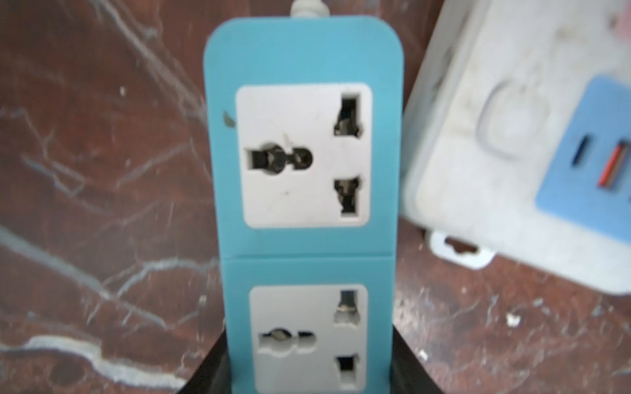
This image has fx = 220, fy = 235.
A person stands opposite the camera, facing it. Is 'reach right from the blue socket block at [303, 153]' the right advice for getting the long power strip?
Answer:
no
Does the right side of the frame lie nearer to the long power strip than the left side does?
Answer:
yes
